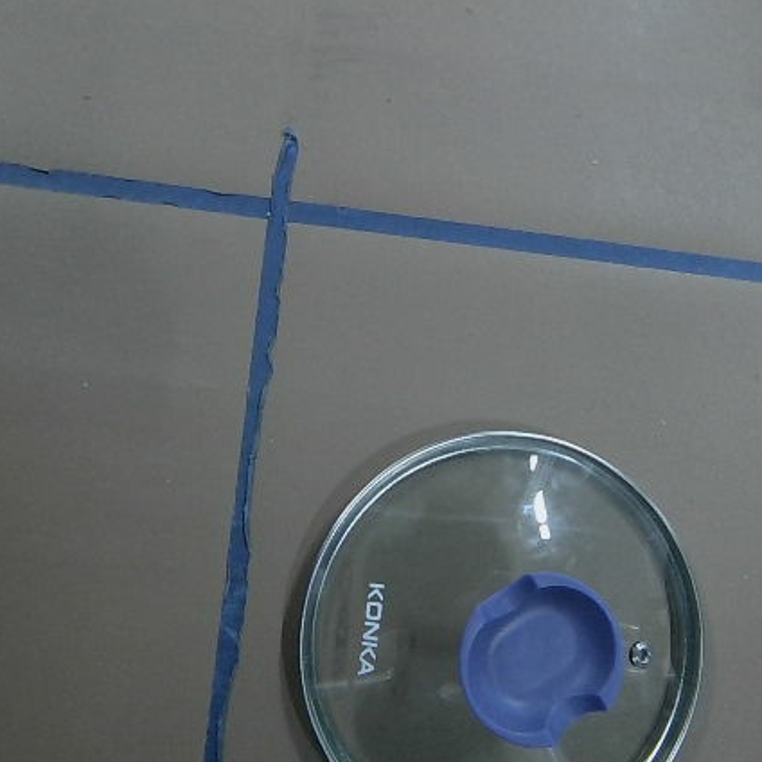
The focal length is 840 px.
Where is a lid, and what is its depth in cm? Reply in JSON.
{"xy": [502, 620], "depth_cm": 31.2}
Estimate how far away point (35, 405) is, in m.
0.344
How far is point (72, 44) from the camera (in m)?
0.369
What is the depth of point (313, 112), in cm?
38.0
